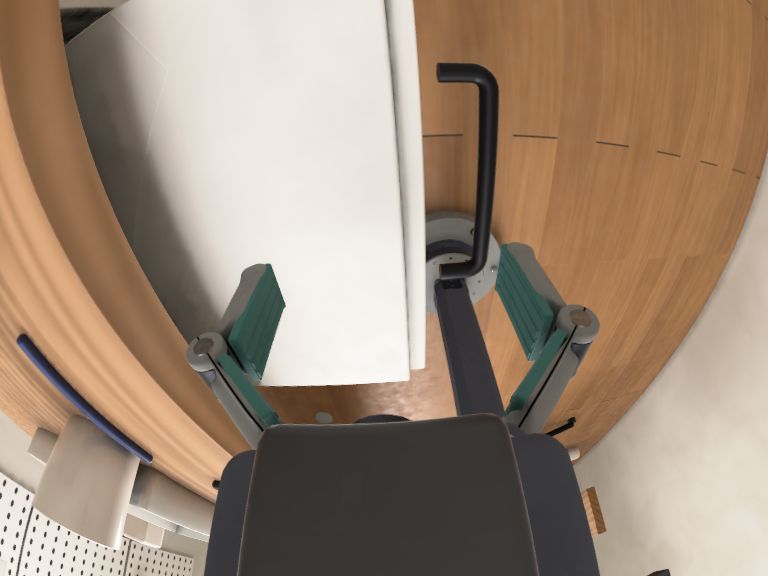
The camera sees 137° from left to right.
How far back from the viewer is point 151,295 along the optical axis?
146 millimetres

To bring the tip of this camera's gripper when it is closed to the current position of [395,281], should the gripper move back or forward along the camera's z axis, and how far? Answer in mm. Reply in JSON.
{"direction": "forward", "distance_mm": 81}

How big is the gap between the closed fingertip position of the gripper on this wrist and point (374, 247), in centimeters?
6.6

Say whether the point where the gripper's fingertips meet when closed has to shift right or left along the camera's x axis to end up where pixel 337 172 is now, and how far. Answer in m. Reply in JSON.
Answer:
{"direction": "left", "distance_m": 0.027}

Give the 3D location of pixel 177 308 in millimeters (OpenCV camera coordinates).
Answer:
(-172, 17, 229)

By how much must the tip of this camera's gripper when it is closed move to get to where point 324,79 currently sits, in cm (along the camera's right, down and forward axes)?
(-3.1, -9.8, -0.2)

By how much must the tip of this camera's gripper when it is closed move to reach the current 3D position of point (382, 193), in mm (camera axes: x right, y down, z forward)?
(-2, -48, 40)

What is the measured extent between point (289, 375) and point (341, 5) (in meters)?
0.286

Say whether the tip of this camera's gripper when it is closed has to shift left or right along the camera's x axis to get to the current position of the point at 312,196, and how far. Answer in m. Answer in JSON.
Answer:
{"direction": "left", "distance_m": 0.042}

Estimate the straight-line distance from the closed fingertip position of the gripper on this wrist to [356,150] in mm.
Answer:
73

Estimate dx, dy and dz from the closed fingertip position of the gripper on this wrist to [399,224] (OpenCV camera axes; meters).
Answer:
(0.008, -0.032, 0.053)

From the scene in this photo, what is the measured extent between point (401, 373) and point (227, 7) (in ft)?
0.980

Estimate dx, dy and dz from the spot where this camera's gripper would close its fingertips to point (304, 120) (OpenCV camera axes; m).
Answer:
(-0.043, -0.081, 0.011)

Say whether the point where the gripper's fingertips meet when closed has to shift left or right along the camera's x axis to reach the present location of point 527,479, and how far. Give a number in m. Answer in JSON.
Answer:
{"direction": "right", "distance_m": 0.023}

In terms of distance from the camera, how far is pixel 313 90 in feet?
0.452

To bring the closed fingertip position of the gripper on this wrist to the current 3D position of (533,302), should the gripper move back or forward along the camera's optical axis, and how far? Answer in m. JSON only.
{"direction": "back", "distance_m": 0.036}

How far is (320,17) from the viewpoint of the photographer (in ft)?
0.371

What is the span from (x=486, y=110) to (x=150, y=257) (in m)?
0.260

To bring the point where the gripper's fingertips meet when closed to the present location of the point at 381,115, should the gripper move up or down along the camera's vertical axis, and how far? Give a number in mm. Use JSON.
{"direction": "up", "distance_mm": 82}

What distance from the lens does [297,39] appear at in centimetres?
12.0
